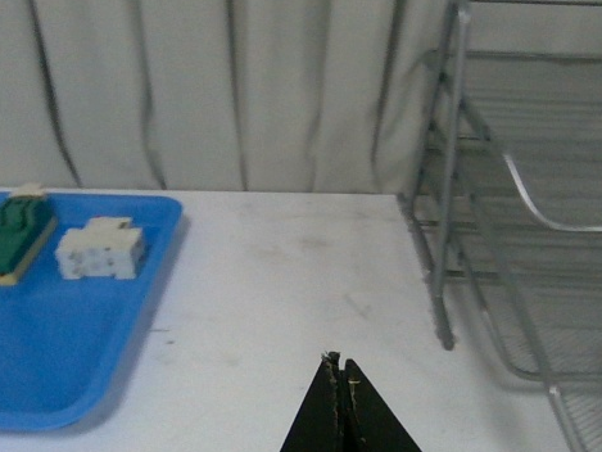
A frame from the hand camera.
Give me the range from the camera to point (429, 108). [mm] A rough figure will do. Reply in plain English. Estimated at 529 mm.
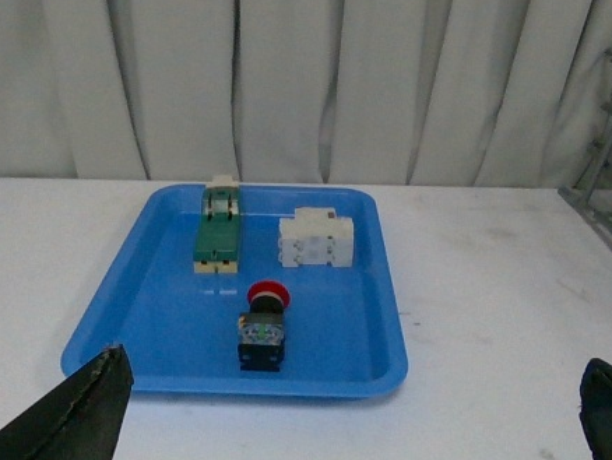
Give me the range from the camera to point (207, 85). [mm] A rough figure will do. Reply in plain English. Estimated at 656 mm.
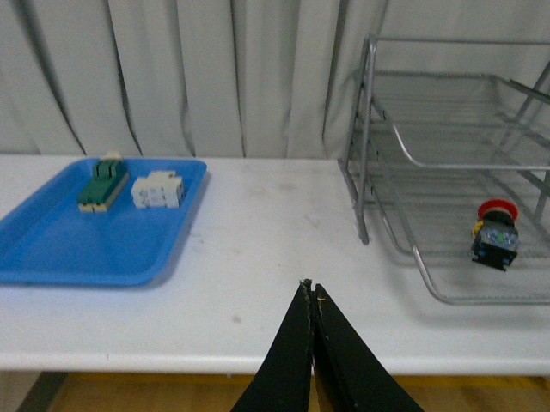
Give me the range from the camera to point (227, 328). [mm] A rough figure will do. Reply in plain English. Estimated at 383 mm.
